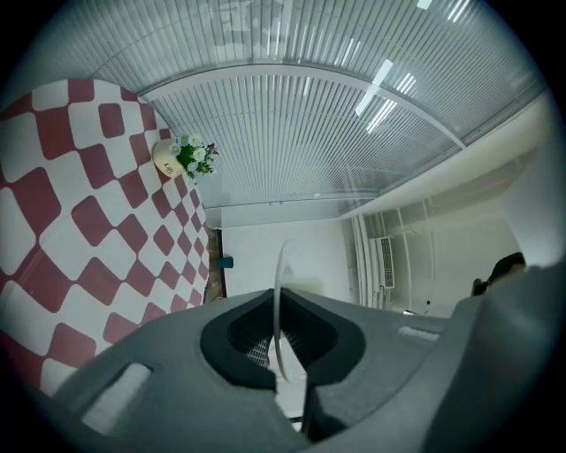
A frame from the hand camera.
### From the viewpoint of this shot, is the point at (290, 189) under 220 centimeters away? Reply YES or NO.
YES

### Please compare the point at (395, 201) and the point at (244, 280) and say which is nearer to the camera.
point at (395, 201)

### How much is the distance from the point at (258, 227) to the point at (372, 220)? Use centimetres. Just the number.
236

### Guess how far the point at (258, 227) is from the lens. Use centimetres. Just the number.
252

